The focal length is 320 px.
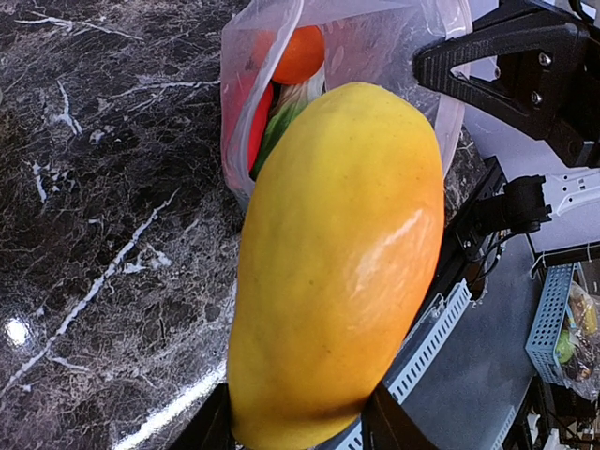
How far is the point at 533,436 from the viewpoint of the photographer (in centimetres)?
53.5

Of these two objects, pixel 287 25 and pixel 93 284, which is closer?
pixel 287 25

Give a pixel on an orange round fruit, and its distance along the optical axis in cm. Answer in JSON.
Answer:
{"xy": [300, 52], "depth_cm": 27.8}

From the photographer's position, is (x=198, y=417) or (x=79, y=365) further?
(x=79, y=365)

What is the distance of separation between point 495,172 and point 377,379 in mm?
699

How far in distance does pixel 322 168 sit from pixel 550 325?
0.774 m

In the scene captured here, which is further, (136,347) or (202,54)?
(202,54)

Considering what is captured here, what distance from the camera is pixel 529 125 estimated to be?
0.126 m

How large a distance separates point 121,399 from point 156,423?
38 mm

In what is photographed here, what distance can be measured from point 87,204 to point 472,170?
628 mm

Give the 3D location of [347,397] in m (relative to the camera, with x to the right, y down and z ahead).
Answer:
(0.014, 0.045, 0.075)

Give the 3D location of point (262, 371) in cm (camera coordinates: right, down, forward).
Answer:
(-0.7, 3.6, 7.4)

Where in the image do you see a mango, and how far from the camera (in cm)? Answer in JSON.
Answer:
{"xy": [337, 262], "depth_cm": 6.6}

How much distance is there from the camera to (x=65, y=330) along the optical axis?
0.217 metres

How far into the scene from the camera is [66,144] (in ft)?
0.798

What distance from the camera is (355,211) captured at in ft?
0.216

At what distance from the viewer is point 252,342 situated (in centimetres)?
7.6

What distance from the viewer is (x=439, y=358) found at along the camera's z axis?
1.353 feet

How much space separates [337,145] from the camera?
7.0 centimetres
